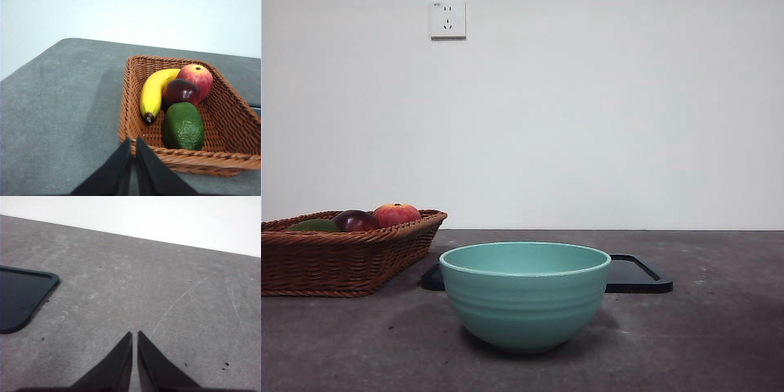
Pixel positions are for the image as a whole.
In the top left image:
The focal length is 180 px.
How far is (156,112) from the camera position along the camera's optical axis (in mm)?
293

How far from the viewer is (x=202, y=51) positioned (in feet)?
2.340

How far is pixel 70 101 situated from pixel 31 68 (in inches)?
7.27

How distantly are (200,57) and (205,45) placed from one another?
0.254 ft

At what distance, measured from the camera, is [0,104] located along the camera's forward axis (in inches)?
12.95

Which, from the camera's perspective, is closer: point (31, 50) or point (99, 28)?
point (99, 28)

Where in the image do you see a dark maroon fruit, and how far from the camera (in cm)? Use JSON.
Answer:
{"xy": [182, 90], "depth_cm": 30.2}

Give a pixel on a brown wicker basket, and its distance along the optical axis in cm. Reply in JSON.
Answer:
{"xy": [228, 122], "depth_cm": 29.7}

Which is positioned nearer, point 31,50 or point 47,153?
point 47,153

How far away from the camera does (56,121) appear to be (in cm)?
30.6

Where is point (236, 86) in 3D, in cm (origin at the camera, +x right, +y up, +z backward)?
(26.9, 3.1, -48.7)

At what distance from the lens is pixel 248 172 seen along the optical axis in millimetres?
258

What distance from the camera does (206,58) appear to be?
653 mm

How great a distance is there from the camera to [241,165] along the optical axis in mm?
193

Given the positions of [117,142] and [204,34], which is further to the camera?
[204,34]

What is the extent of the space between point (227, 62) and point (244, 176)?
0.477 m

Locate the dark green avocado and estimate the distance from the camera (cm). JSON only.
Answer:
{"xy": [184, 127], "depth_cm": 23.9}

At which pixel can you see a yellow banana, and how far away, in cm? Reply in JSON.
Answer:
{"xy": [153, 93], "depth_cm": 31.7}

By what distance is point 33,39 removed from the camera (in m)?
0.713

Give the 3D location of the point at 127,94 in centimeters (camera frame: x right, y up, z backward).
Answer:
(-1.0, 0.6, -28.6)

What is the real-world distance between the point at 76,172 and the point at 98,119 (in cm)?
10.5

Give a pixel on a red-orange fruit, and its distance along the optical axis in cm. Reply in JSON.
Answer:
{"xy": [196, 77], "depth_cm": 33.6}
